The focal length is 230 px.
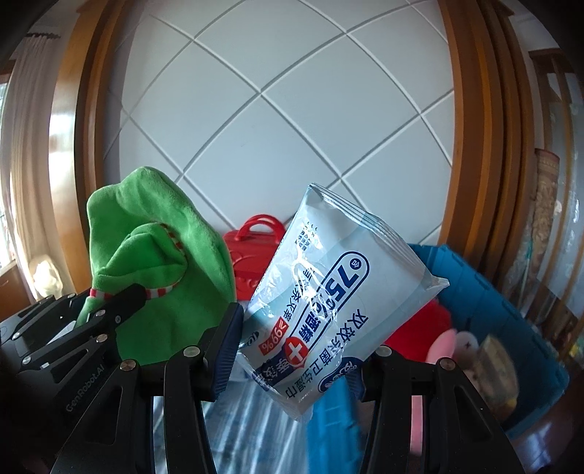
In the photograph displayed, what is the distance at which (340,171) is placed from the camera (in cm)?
73.5

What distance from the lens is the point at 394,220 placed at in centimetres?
78.5

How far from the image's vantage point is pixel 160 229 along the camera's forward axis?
16.7 cm

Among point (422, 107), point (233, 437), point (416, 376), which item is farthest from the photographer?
point (422, 107)

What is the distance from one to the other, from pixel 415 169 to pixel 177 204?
0.818 meters

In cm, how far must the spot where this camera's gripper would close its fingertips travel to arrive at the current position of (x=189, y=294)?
8.9

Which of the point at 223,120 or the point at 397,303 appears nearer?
the point at 397,303

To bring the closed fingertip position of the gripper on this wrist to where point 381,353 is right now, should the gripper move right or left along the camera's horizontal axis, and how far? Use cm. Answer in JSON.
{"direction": "right", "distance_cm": 3.6}

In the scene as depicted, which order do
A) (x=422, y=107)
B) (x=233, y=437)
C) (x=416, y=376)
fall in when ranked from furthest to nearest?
(x=422, y=107), (x=233, y=437), (x=416, y=376)

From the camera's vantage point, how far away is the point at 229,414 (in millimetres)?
381

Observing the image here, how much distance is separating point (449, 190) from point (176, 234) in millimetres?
874

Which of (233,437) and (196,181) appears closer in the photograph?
(233,437)

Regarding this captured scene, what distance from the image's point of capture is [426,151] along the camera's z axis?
0.669 m

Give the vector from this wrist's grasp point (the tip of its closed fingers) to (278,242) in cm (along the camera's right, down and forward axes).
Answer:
(-3.1, -5.6, 56.1)

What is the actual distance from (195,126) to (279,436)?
3.164 ft

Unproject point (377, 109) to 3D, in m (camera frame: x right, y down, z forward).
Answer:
(0.311, -0.487, 0.634)

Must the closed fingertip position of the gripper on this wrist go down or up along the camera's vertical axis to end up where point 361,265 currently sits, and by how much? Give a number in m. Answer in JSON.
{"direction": "up", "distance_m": 0.030}

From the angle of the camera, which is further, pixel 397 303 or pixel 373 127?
pixel 373 127

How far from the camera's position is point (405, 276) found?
0.225 ft

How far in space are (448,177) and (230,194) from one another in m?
0.856

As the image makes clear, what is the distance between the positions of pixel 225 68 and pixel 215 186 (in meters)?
0.465

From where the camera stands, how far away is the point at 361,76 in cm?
58.7

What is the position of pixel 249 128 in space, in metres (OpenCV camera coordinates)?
(-0.134, -0.418, 0.696)

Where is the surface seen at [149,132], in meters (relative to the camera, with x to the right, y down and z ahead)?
(-0.567, -0.476, 0.700)

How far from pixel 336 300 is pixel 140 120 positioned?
40.71 inches

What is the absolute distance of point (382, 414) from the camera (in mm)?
47

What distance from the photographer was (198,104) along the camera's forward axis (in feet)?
2.165
